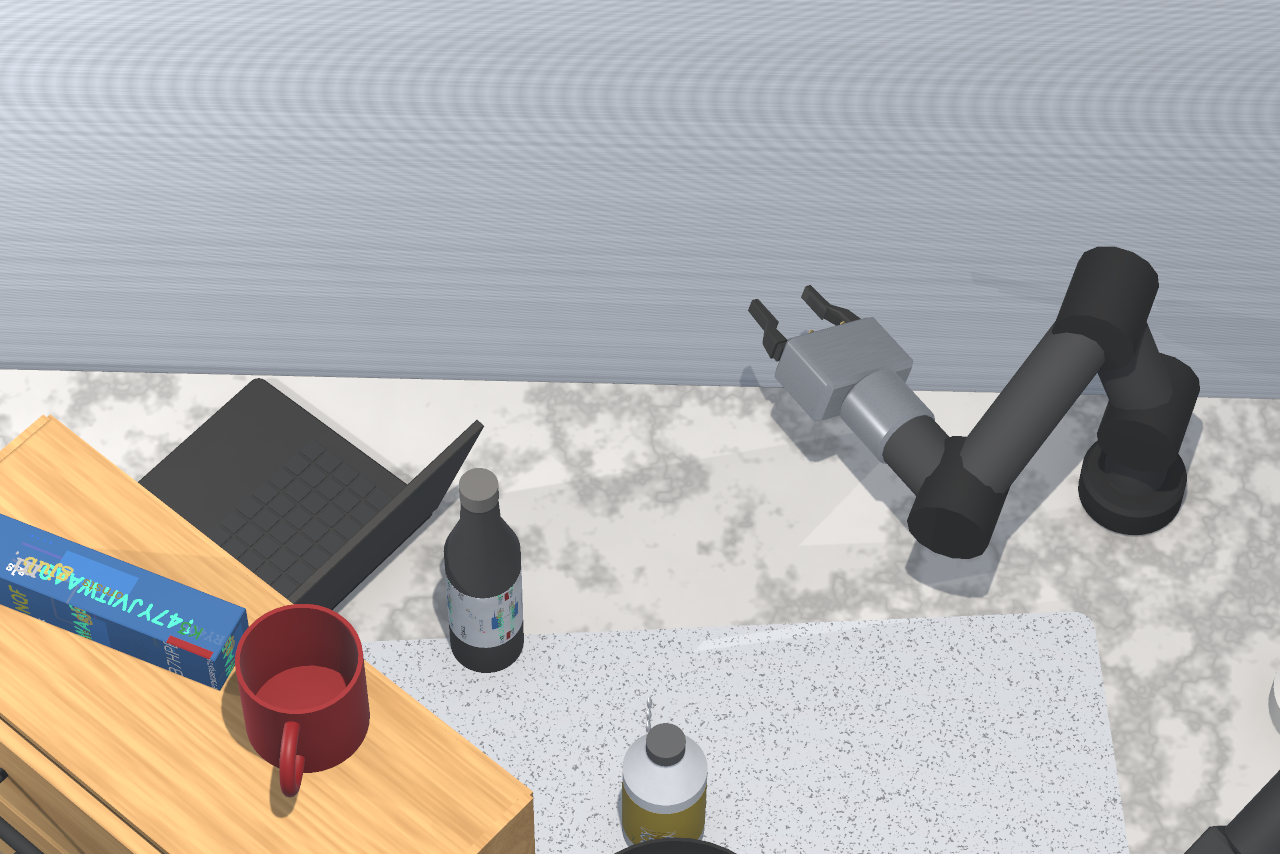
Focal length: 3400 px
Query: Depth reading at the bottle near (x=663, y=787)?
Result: 8.4 feet
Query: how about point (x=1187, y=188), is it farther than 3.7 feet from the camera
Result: yep
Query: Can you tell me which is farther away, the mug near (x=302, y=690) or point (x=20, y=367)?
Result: point (x=20, y=367)
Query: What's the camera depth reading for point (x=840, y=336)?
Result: 9.1 feet
